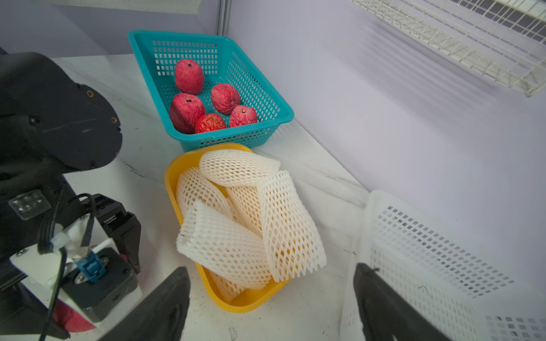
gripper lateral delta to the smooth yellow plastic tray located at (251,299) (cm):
left: 2.5
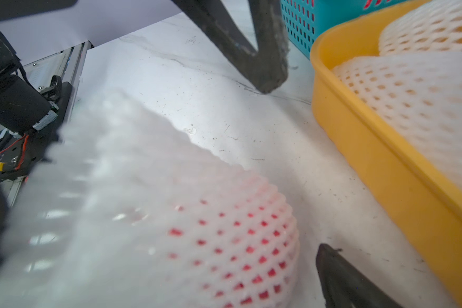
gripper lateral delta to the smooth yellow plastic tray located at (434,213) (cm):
right: 10.2
